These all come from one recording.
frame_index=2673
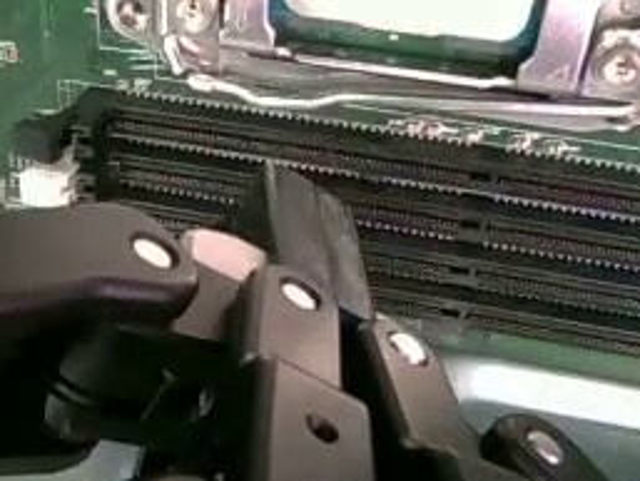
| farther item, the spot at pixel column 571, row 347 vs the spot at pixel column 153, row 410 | the spot at pixel column 571, row 347 |
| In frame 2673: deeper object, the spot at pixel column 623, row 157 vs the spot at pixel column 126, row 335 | the spot at pixel column 623, row 157 |
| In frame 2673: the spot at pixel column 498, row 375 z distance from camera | 0.205m |
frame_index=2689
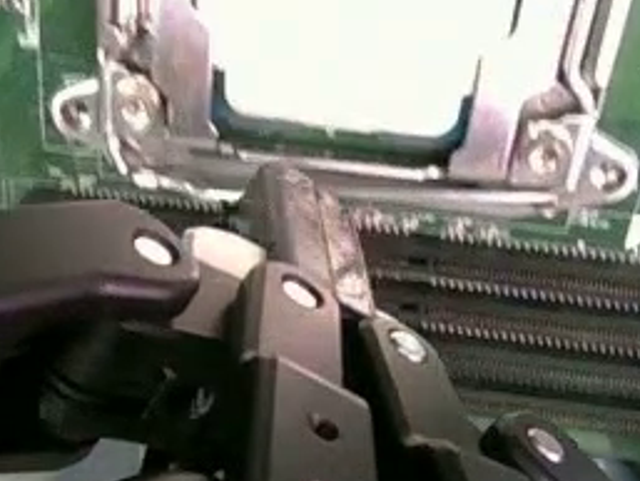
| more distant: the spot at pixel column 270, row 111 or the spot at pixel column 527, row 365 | the spot at pixel column 527, row 365 |
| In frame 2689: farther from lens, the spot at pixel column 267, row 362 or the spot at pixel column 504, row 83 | the spot at pixel column 504, row 83 |
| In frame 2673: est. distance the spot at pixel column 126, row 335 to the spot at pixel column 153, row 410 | 0.011m |
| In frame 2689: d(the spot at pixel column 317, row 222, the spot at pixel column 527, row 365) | 0.068m |
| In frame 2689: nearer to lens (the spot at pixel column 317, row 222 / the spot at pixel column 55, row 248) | the spot at pixel column 55, row 248 |
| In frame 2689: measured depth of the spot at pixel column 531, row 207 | 0.181m |
